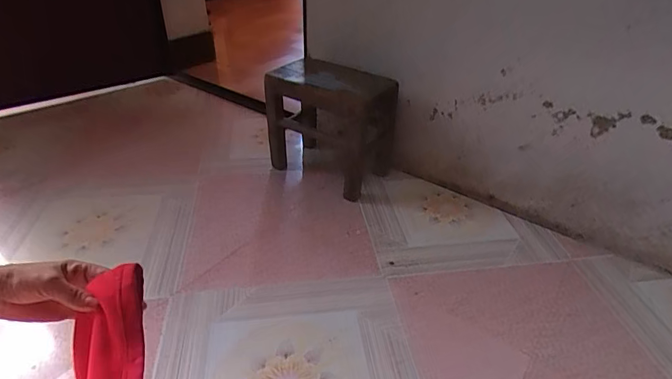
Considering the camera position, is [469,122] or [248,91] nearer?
[469,122]

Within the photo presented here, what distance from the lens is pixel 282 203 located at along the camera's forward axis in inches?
44.00

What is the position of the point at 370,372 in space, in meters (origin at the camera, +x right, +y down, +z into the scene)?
(0.057, 0.305, 0.710)

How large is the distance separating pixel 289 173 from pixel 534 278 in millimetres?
693

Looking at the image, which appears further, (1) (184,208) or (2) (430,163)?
(2) (430,163)

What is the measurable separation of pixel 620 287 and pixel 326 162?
32.83 inches

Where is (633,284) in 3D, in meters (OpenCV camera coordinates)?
(0.634, 0.202, 0.906)

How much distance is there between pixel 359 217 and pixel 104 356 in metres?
0.693

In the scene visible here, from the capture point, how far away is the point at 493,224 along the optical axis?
103.9 centimetres

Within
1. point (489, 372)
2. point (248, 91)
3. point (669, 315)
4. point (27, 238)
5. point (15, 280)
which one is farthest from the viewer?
point (248, 91)

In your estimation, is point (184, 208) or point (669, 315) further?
point (184, 208)

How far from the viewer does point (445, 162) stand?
1.149 metres

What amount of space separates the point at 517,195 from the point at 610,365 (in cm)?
44.1

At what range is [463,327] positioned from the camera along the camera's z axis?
78.9 cm

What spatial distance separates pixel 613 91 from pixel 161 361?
989 millimetres

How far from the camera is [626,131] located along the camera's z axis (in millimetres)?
858

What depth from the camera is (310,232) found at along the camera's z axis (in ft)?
3.297

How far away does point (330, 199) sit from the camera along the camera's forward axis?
3.698 feet

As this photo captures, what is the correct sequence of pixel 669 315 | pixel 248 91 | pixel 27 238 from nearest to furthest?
pixel 669 315 → pixel 27 238 → pixel 248 91

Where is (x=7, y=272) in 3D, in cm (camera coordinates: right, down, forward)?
(-35.3, 8.8, 45.6)

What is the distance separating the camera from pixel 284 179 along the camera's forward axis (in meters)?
1.210

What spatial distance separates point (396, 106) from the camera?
43.54 inches

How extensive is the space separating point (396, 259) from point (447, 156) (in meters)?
0.360
